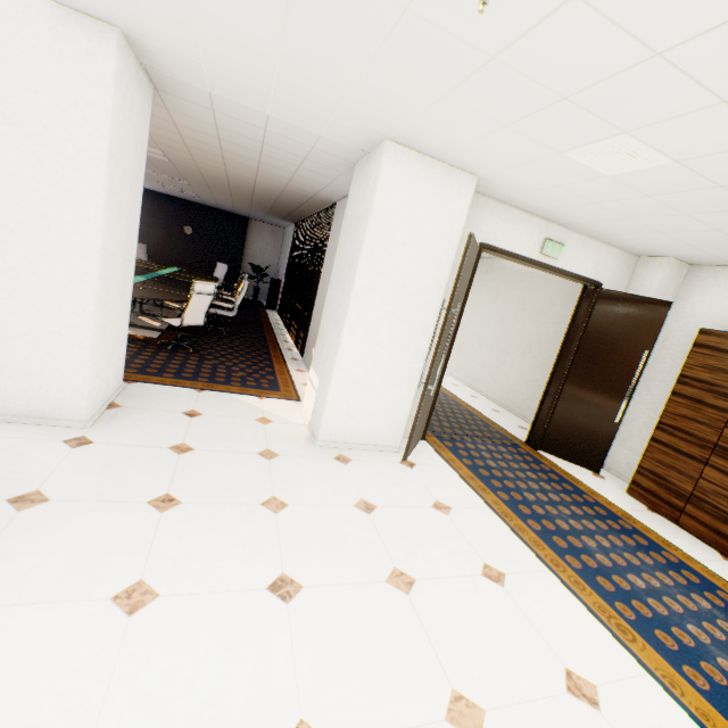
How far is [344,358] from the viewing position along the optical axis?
12.1ft

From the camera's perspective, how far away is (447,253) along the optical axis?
370cm

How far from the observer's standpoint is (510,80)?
1987 millimetres

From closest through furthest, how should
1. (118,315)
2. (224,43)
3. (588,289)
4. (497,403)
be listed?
(224,43), (118,315), (588,289), (497,403)

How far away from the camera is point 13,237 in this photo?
263cm

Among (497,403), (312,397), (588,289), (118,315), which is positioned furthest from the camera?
(497,403)

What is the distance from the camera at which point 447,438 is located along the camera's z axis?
498cm

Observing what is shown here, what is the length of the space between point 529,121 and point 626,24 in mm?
901

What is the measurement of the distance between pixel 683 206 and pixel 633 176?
71 cm

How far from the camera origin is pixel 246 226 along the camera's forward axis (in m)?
14.0

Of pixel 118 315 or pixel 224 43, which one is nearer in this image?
pixel 224 43

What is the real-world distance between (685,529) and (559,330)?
3.47 meters

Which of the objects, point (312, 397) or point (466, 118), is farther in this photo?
point (312, 397)

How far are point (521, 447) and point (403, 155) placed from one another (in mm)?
4233

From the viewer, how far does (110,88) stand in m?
2.57

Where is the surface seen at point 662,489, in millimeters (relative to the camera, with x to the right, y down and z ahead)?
(3525, 1484, 4297)

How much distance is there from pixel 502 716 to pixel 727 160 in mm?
3332

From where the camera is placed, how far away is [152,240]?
521 inches

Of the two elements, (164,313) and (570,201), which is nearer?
(570,201)

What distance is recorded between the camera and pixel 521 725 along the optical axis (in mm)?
1689

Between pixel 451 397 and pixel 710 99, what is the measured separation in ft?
18.9

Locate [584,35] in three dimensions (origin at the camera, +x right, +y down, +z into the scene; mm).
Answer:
(950, -1416, 1570)

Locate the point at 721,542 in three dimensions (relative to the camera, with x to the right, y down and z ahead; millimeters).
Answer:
(3680, 1831, 3744)
